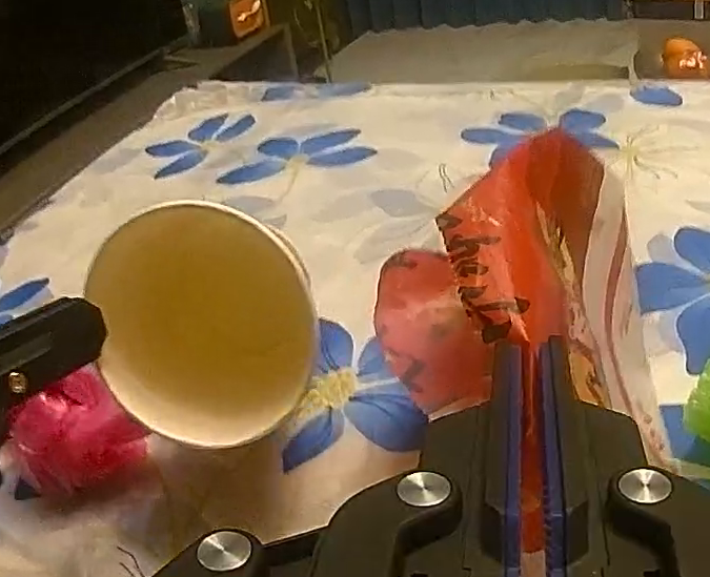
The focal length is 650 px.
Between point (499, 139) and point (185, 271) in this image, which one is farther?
point (499, 139)

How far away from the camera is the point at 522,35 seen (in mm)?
2705

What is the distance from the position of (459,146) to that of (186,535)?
0.30 metres

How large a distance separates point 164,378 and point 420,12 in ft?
10.52

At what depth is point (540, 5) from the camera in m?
2.80

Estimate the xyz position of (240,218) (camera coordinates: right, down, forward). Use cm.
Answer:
(-3.1, -1.8, 17.4)

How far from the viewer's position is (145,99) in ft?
5.31

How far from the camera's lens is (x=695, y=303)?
0.24 meters

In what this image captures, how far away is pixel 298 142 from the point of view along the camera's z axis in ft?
1.55

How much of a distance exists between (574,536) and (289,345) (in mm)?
117

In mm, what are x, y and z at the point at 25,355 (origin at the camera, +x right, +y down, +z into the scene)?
(-87, 19, 154)

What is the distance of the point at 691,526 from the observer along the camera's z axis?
0.208 feet

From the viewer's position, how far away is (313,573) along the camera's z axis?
6.9cm

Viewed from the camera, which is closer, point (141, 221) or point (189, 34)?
point (141, 221)

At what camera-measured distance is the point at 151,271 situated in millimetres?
183

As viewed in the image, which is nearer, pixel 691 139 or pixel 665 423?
pixel 665 423

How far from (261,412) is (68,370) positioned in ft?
0.18

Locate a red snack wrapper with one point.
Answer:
(522, 243)
